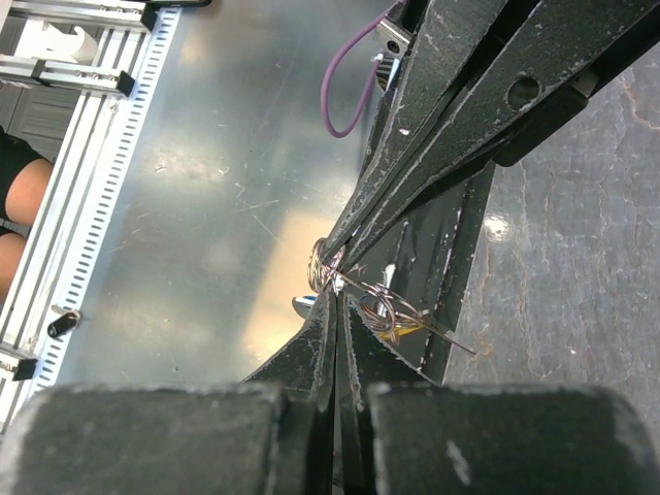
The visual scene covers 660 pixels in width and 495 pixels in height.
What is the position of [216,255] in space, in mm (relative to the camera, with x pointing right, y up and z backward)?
(-149, -10, -587)

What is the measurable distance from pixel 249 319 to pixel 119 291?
19.5 cm

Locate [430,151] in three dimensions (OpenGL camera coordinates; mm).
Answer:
(30, 29, -131)

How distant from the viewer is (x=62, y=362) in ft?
2.015

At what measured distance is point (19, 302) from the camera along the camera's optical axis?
0.649 meters

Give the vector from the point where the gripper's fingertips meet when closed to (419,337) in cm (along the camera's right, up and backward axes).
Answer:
(10.1, -8.6, -36.1)

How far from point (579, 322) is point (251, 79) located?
515 millimetres

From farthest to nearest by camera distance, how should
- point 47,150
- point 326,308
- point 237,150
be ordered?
point 47,150
point 237,150
point 326,308

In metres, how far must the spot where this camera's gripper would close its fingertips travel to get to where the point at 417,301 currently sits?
0.383

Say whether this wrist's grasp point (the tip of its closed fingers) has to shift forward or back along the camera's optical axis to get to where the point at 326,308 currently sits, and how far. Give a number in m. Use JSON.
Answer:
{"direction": "back", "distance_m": 0.024}

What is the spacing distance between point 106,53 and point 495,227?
0.628 metres

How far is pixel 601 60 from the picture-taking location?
13.4 cm

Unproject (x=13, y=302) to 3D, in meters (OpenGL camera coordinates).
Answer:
(-0.458, -0.080, -0.652)

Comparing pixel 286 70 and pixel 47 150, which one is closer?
pixel 286 70

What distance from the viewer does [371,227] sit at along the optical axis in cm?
14.6

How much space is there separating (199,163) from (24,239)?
1.516 feet

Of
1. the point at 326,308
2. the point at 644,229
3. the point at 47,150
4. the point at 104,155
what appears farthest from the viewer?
the point at 47,150

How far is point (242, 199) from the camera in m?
0.591

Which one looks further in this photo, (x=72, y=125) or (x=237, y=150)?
(x=72, y=125)

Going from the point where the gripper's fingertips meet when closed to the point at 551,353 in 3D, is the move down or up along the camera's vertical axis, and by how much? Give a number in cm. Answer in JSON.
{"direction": "down", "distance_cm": 9.7}

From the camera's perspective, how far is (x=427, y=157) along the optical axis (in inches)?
5.21

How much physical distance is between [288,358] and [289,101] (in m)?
0.557

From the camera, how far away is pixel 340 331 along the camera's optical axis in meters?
0.108

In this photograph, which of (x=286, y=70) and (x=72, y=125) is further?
(x=72, y=125)

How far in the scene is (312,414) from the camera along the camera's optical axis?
0.141 ft

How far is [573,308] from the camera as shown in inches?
18.72

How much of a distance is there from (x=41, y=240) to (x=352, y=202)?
0.668 metres
